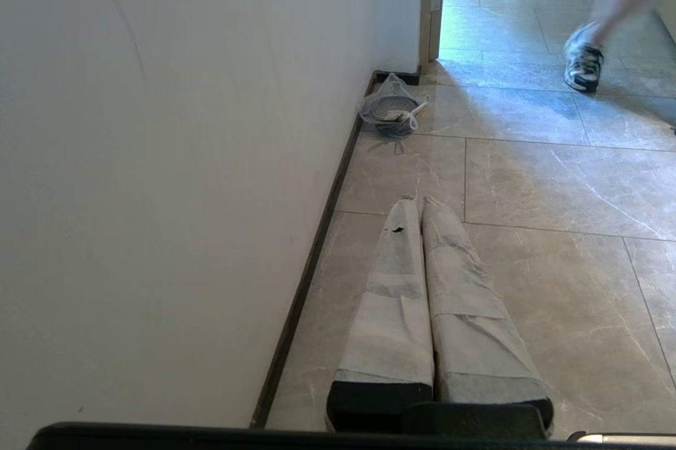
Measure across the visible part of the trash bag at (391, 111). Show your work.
Actual size ≈ 17.3 cm
Edges: (378, 131), (406, 89)
Size in the image = √((406 - 378)² + (131 - 89)²) = 50 px
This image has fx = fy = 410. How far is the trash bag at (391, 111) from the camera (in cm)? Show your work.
Distance from the camera = focal length · actual size / size in the image = 410 · 17.3 / 50 = 141.9 cm
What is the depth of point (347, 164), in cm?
129.1
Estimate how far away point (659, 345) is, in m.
0.847
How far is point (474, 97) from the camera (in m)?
1.573
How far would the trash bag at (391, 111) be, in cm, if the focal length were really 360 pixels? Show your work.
Distance from the camera = focal length · actual size / size in the image = 360 · 17.3 / 50 = 124.6 cm
